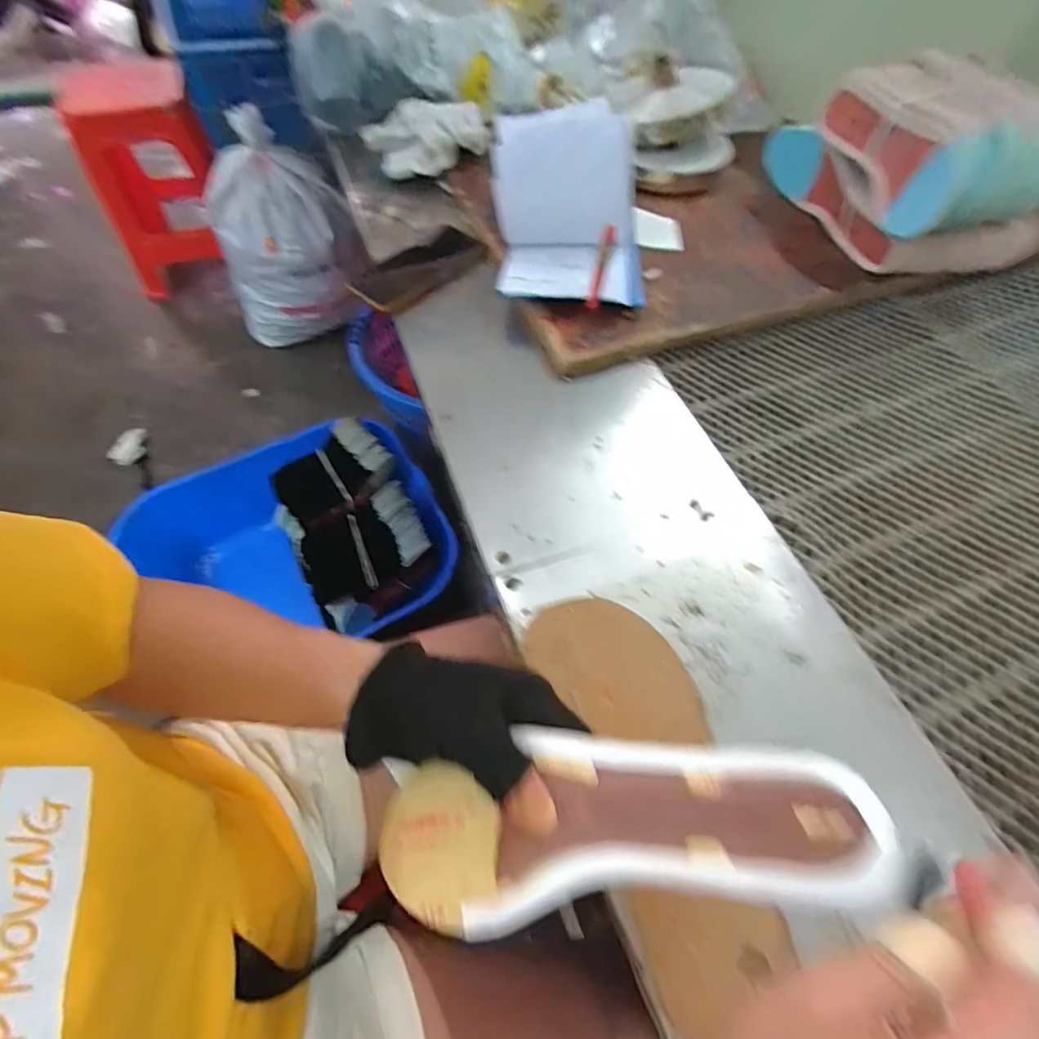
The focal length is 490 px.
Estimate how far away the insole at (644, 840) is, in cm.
21.8
